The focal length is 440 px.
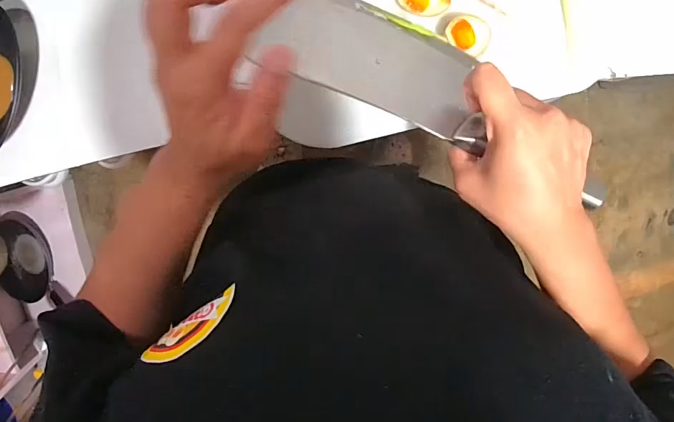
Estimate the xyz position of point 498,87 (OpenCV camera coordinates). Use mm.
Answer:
(95, -73, 240)

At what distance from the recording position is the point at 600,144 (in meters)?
1.349

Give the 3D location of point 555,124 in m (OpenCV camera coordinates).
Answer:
(0.130, -0.051, 0.235)

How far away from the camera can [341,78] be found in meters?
0.280

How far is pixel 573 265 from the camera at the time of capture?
25.6 cm

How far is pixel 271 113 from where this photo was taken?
0.211m

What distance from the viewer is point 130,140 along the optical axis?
0.380 meters

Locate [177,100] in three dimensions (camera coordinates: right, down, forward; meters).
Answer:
(-0.080, -0.053, 0.204)

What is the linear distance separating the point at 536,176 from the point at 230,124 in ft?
0.573

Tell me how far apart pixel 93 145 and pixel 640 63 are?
596 mm

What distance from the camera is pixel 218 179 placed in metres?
0.249

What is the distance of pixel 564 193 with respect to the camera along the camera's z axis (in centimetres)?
24.6

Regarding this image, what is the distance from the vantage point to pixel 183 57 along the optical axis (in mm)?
189

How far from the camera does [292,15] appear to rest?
27.7cm
